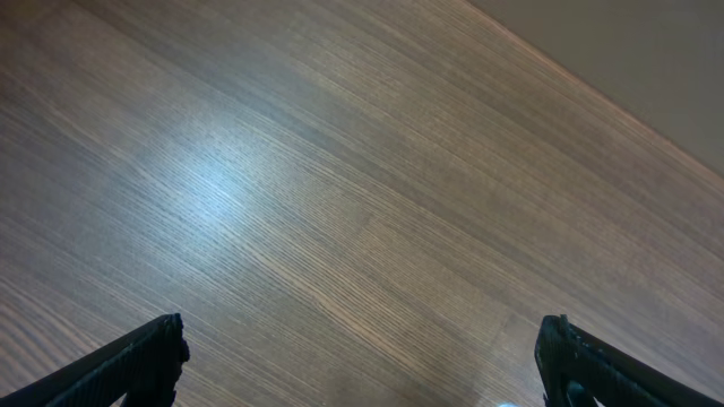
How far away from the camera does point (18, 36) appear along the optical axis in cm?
35.3

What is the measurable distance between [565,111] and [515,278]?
208mm

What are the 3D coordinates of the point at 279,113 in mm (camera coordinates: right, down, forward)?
(-84, -92, 372)

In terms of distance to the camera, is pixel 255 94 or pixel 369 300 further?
pixel 255 94

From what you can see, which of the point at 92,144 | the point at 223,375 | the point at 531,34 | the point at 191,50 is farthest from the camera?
the point at 531,34

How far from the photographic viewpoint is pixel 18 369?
0.941 ft

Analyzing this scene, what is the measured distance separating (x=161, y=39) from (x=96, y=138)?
12.1 cm

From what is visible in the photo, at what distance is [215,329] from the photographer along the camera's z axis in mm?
314

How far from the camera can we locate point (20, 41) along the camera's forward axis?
0.352 metres

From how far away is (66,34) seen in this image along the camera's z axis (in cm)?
36.0

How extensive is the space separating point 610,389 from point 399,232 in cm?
29.0

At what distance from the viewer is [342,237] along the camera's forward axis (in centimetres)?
34.9

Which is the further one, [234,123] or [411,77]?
[411,77]

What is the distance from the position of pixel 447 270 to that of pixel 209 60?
0.320 meters

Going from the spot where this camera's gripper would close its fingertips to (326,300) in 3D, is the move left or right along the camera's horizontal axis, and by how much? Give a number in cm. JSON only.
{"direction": "left", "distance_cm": 3.2}

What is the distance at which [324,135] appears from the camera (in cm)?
37.3

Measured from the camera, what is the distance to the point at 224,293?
1.056ft

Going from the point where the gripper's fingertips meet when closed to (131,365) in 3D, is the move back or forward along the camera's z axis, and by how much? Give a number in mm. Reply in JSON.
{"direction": "back", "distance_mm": 21}

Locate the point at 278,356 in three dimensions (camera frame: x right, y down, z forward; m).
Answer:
(-0.073, 0.131, 0.315)

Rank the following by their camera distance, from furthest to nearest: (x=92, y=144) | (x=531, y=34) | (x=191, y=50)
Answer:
(x=531, y=34)
(x=191, y=50)
(x=92, y=144)

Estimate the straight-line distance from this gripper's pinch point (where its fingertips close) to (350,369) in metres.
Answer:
0.252

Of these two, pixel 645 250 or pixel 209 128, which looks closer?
pixel 209 128

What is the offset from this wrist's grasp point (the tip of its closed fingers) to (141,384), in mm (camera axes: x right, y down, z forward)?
(-47, 6, -16)

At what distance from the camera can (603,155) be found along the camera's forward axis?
1.360 ft

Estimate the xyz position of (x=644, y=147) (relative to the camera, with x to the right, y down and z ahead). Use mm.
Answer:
(329, -67, 425)

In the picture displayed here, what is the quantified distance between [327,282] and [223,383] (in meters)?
0.120

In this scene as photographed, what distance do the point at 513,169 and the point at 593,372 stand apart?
0.349m
